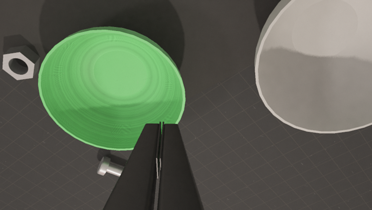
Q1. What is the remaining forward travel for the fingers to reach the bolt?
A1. 10.2in

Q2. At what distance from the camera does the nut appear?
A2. 17.7in

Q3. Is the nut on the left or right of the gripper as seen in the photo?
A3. Left

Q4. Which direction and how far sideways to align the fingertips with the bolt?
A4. 4.5in to the left

